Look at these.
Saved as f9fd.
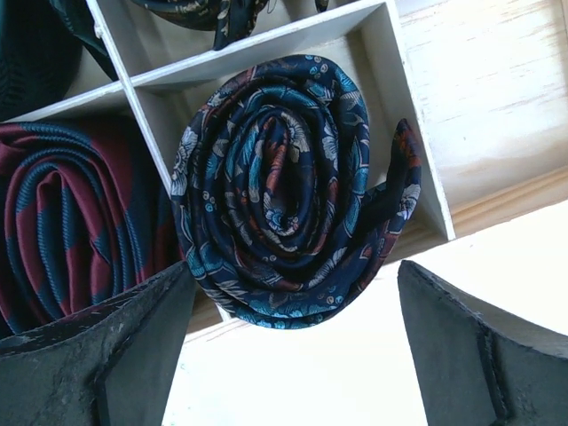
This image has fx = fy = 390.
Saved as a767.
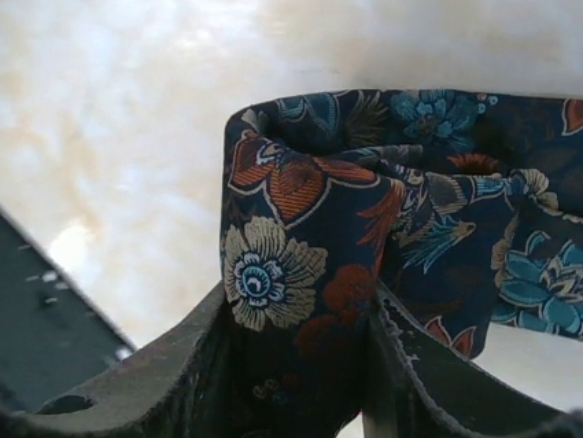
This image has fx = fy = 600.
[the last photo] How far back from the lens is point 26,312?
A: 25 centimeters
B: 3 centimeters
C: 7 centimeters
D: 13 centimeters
A
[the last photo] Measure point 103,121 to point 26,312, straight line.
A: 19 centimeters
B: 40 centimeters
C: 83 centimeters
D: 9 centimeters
D
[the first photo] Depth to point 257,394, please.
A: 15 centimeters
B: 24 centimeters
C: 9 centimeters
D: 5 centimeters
B
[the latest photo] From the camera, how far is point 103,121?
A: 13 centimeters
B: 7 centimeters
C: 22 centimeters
C
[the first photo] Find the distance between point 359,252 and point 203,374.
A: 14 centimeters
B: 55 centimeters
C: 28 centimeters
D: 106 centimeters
A
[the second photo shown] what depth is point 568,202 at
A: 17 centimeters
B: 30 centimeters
A
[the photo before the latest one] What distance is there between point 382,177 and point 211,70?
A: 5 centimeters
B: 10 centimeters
B
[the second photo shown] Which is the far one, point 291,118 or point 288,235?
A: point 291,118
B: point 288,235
A
